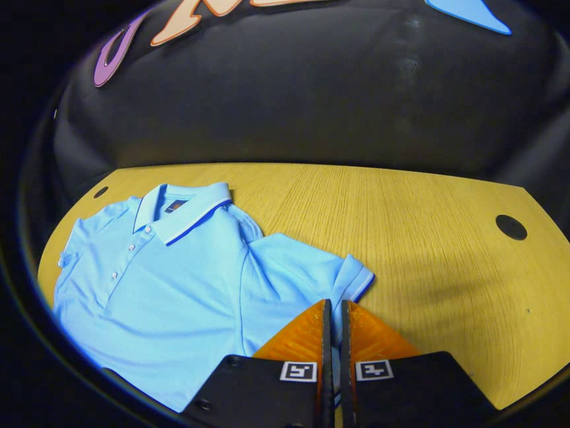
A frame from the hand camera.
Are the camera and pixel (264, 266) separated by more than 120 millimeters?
Yes.
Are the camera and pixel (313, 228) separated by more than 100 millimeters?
Yes.
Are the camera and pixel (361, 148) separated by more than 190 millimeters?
Yes.
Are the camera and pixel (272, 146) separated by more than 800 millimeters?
No.
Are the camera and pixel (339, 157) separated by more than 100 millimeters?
Yes.
